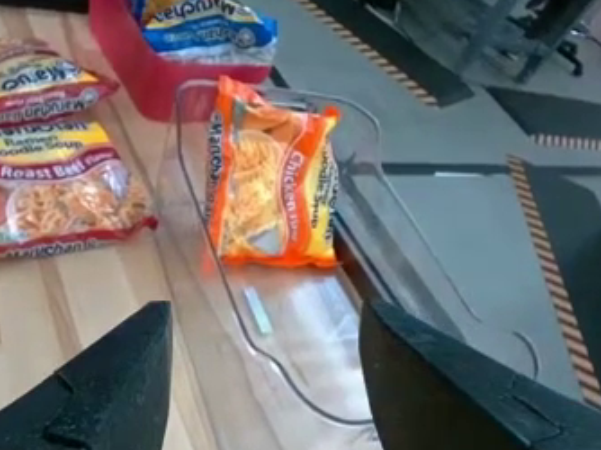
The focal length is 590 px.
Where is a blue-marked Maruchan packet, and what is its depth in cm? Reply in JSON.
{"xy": [211, 31], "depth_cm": 51.6}
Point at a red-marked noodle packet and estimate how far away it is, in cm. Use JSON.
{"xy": [35, 191], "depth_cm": 38.4}
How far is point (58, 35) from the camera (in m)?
0.57
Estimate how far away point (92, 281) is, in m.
0.39
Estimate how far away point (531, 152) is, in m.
2.86
